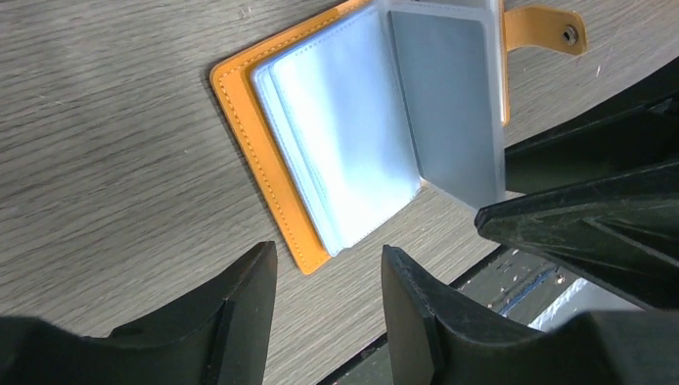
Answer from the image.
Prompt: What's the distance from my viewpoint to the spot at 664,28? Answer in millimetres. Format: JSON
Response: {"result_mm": 364}

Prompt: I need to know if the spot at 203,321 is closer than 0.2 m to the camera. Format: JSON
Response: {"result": true}

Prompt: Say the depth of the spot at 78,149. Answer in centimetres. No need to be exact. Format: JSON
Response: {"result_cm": 13}

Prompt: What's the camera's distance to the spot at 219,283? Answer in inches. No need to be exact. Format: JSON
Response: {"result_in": 4}

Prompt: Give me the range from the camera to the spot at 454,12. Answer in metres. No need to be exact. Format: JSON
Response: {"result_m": 0.15}

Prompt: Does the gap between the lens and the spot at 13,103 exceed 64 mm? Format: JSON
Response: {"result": true}

